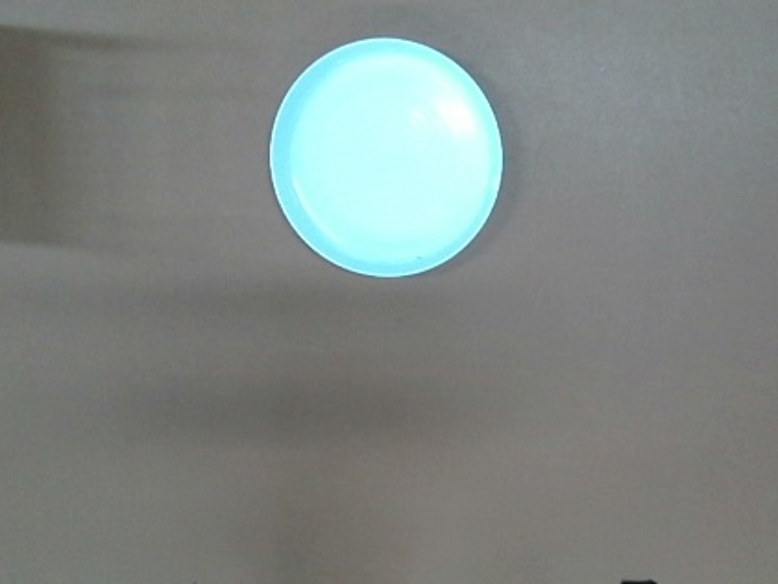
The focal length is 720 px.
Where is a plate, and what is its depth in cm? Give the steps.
Location: (385, 152)
Edge pixels: (386, 37), (386, 276)
Apparent size = 276 − 37 = 239 px
Actual size ≈ 18.4 cm
Depth = focal length × actual size / apparent size = 720 × 18.4 / 239 = 55.4 cm
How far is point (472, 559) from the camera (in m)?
0.661
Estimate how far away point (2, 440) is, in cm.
64.3
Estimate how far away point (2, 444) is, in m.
0.644
